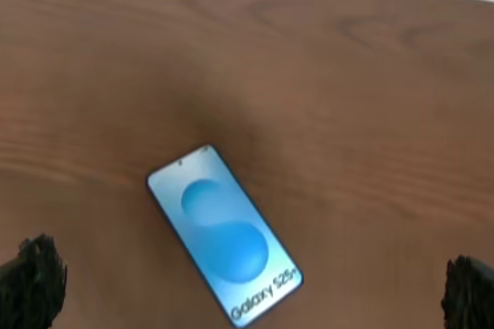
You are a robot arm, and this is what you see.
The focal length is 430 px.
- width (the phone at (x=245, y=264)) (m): 0.072
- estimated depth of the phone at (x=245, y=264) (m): 0.376
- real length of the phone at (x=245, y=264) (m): 0.155
